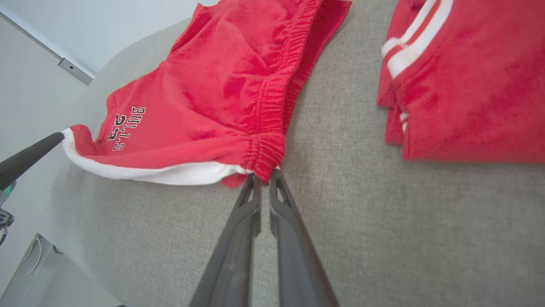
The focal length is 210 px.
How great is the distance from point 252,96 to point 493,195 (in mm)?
146

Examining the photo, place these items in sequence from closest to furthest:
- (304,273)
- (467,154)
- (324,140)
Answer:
(304,273) → (467,154) → (324,140)

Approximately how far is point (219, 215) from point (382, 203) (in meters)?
0.104

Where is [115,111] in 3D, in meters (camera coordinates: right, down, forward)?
(-0.199, -0.054, 0.260)

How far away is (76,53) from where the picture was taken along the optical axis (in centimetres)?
82.8

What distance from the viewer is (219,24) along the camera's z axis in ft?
0.662

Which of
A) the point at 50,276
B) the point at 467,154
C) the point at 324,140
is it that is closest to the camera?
the point at 467,154

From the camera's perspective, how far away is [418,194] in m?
0.101

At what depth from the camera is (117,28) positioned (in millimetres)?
677

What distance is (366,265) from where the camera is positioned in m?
0.098

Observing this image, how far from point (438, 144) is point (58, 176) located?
0.486 metres

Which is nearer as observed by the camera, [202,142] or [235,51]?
[202,142]

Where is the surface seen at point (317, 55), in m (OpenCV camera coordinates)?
(0.036, -0.076, 0.161)

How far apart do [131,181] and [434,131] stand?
0.250 metres

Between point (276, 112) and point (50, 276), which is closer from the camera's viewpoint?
point (276, 112)

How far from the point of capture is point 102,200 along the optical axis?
0.747ft

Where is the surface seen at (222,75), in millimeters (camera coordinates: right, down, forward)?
(-42, -67, 179)

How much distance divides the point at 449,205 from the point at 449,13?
0.102 m

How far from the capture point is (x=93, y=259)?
0.209 metres

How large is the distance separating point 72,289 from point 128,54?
838mm

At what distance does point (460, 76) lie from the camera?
89mm

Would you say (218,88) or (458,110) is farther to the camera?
(218,88)

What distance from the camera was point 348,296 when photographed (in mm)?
96
